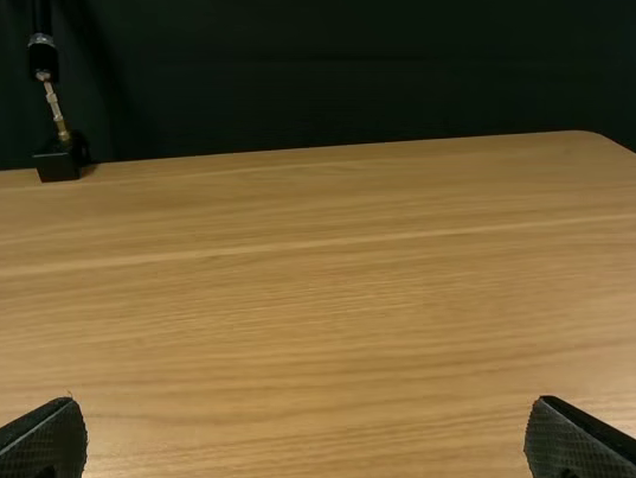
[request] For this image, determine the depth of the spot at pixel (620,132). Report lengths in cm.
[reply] about 71.4 cm
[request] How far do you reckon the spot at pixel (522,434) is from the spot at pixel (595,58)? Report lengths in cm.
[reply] about 60.7 cm
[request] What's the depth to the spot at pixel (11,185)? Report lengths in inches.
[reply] about 21.2 in
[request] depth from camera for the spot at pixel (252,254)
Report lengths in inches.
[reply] about 16.0 in
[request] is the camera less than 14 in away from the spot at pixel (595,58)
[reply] no
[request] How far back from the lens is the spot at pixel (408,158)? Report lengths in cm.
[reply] about 57.7 cm
